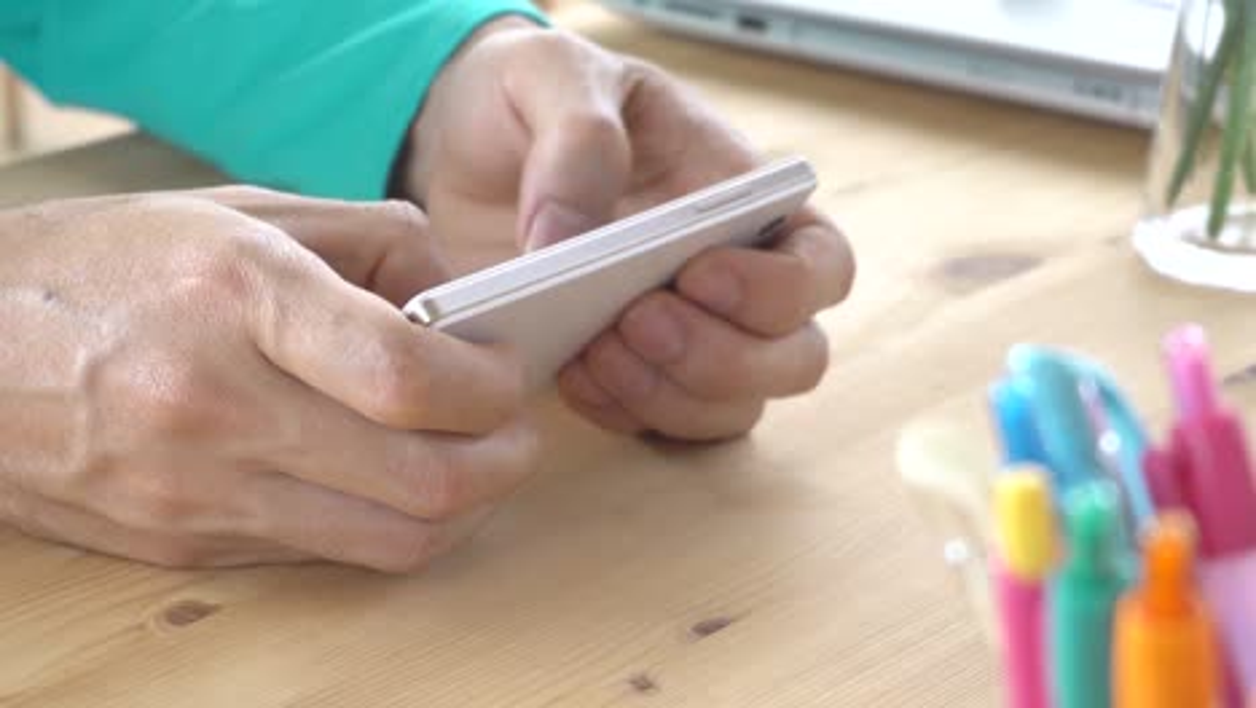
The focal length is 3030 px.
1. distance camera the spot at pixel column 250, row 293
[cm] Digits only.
86.1
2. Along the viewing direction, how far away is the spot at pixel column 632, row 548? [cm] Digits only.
90.9
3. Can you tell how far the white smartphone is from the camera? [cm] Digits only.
89.3
